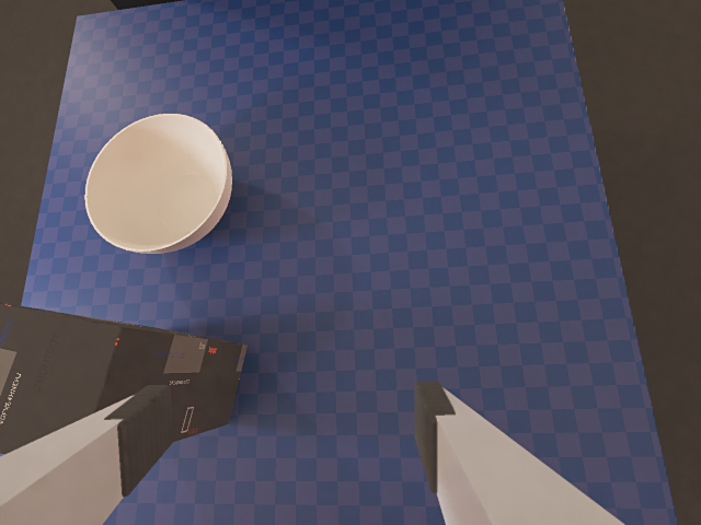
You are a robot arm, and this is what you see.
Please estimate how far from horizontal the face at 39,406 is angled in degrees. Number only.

0

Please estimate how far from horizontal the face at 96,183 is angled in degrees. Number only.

81

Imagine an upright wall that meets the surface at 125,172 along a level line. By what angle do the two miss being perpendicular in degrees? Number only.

59

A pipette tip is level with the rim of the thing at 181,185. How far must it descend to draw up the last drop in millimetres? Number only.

76

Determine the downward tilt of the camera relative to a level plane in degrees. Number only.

73

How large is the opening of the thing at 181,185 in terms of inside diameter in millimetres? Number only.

186

